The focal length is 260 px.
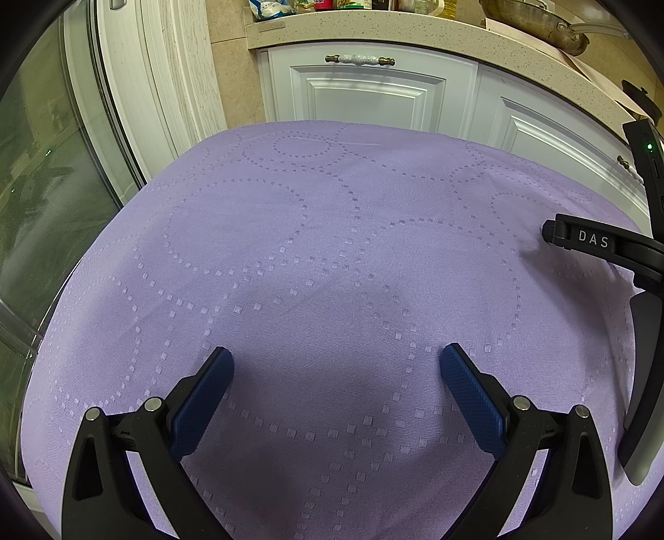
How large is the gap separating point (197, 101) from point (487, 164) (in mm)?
410

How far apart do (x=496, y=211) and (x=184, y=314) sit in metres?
0.22

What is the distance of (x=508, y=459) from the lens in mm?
40

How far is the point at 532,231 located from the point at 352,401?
179 millimetres

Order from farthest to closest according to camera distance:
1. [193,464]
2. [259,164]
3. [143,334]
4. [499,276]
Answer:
[259,164]
[499,276]
[143,334]
[193,464]

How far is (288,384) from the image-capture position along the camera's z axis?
0.314 feet

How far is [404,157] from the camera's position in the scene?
0.671 ft

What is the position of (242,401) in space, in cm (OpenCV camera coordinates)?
(-3.8, 5.1, 9.1)

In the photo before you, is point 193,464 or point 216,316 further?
point 216,316

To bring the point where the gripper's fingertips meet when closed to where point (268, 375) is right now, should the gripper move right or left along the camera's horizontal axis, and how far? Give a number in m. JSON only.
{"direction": "left", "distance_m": 0.028}

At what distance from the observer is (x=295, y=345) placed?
0.10 m

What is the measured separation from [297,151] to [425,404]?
0.21 meters

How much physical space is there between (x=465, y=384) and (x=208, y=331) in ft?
0.37

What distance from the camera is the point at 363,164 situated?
0.629 feet

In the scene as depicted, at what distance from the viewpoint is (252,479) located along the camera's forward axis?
72mm

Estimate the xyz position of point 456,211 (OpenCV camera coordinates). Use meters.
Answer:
(0.085, -0.046, 0.159)

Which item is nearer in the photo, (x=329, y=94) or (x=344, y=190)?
(x=344, y=190)

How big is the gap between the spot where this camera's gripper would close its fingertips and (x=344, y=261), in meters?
0.04

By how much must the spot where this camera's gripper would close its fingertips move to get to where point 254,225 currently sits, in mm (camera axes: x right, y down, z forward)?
(-49, -66, 15)

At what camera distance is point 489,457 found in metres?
0.07

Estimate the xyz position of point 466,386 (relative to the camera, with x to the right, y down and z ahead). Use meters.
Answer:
(0.048, 0.040, 0.077)

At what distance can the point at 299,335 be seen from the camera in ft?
0.35

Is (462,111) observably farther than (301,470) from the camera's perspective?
Yes

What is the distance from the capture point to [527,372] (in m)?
0.09

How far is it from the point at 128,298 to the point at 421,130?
0.47 meters

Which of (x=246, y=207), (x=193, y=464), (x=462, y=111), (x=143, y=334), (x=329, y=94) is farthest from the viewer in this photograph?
(x=329, y=94)

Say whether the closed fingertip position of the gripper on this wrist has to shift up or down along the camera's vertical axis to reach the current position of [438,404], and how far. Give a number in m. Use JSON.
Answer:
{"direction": "down", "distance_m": 0.018}
